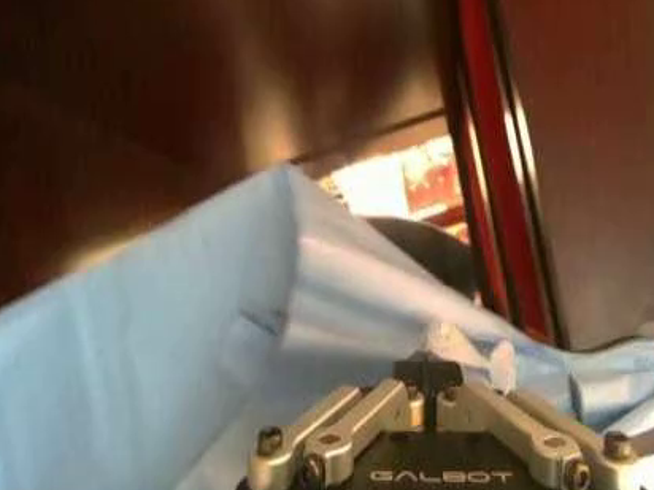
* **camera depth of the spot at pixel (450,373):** 18cm
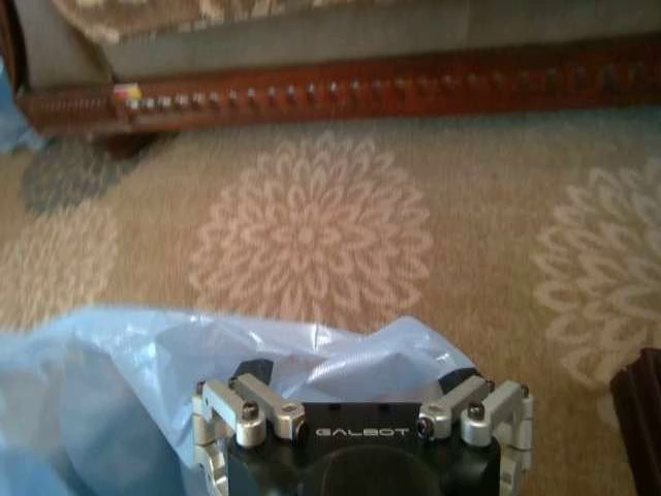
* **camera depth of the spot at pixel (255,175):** 73cm
